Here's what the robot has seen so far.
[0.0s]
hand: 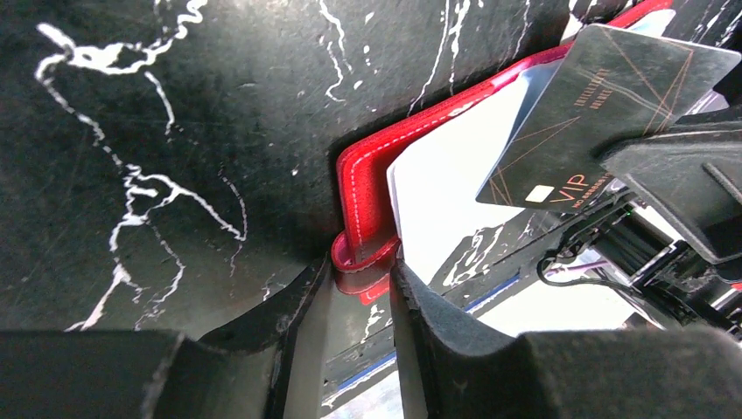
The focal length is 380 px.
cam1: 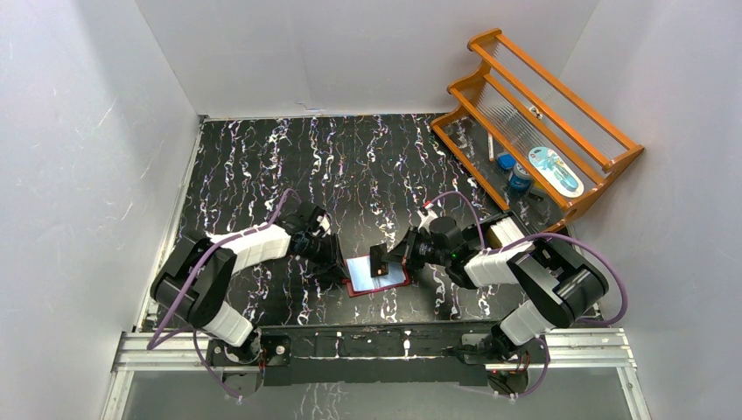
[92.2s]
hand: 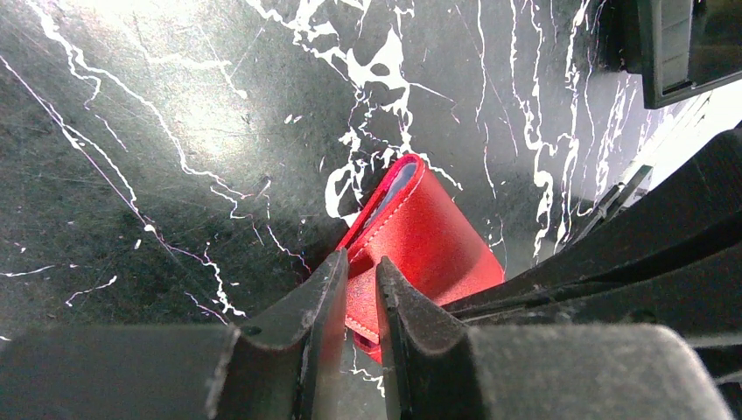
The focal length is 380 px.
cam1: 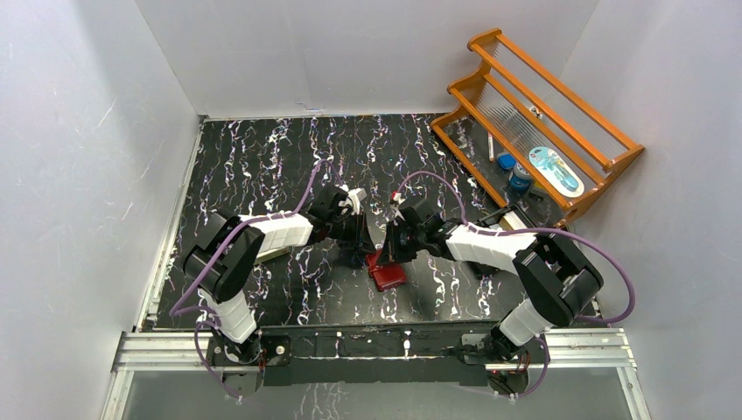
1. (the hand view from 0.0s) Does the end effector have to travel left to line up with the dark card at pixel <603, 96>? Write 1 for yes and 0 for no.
0
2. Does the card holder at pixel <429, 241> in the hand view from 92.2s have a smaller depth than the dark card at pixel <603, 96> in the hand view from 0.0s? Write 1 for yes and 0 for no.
0
